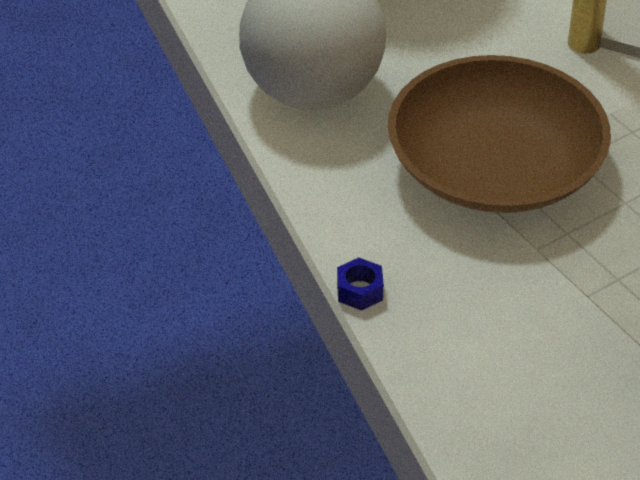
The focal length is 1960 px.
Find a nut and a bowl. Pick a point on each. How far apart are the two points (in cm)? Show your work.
Nut: pixel (362, 274), depth ≈ 70.1 cm
Bowl: pixel (499, 133), depth ≈ 75.3 cm
Offset across the image ≈ 7.6 cm
Depth offset = 75.3 − 70.1 = 5.2 cm
Total distance = √(offset across the image² + depth offset²) = √(7.6² + 5.2²) = 9.2 cm
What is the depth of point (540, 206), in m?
0.709
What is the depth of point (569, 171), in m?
0.735
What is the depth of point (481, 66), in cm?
76.0
